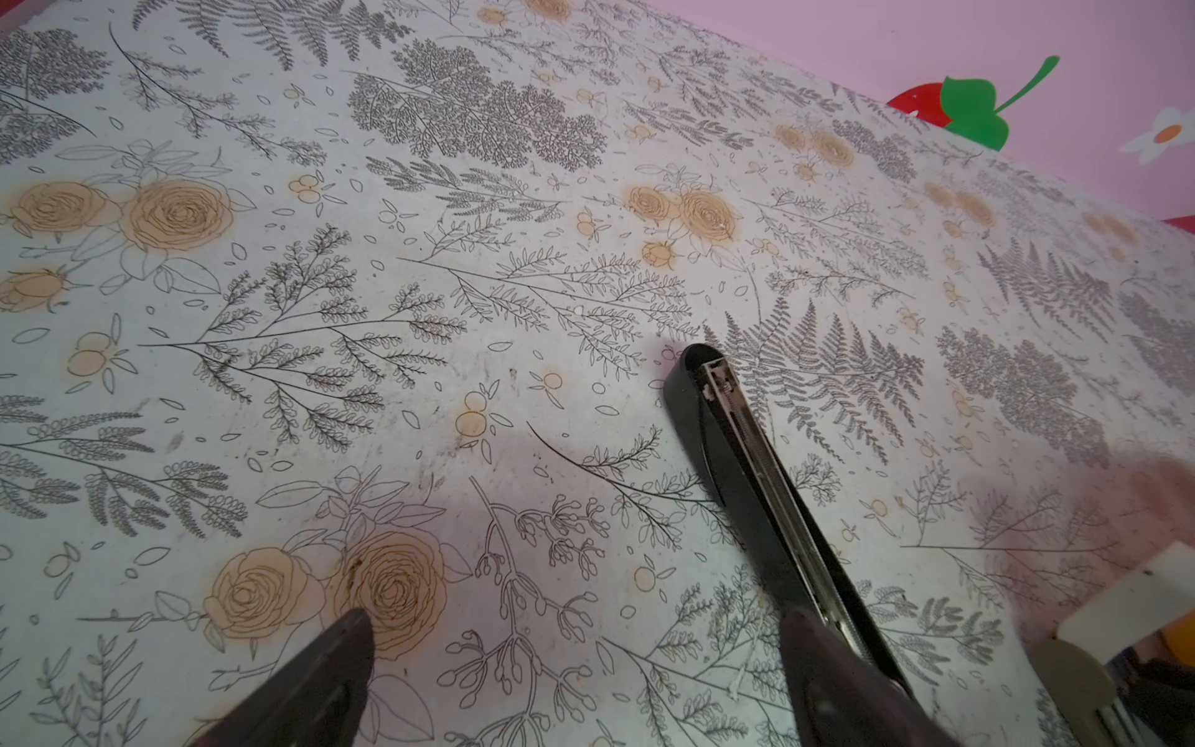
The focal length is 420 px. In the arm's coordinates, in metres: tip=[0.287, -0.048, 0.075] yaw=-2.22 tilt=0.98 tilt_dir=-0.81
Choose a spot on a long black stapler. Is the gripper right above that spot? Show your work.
Long black stapler: at (744, 465)
Where the gripper would land: (532, 633)
Error right in the picture ~ 0.083 m
Error up in the picture ~ 0.056 m
Picture right, in the arm's axes = (cos(yaw), sin(yaw)) = (cos(-2.22), sin(-2.22)) = (-0.605, -0.797)
Picture up, in the arm's axes = (-sin(yaw), cos(yaw)) = (0.797, -0.605)
Move = error right * picture right + error up * picture up = 0.083 * (-0.605, -0.797) + 0.056 * (0.797, -0.605) = (-0.006, -0.100) m
Goal = tip + move = (0.287, -0.048) + (-0.006, -0.100) = (0.281, -0.148) m
Length of the move = sqrt((-0.006)**2 + (-0.100)**2) = 0.100 m
Lined up (within 0.02 m)? 0.100 >= 0.02, so no
